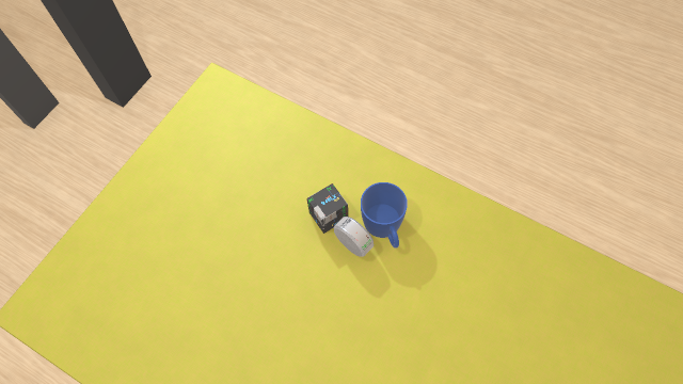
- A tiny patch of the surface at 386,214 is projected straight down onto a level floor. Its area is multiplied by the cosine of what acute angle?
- 0 deg.
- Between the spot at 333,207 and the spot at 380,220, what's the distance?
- 11.9 cm.
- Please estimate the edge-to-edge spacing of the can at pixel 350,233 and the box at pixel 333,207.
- 1.0 cm.
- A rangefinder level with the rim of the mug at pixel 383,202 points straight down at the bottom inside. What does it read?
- 8.5 cm.
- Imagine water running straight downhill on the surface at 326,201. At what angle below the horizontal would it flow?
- 0 deg.
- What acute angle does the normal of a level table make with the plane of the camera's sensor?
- 64 deg.
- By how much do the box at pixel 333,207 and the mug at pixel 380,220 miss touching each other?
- 2.5 cm.
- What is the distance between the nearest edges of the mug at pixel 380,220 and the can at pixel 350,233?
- 1.6 cm.
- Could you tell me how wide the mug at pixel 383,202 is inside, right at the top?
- 8.7 cm.
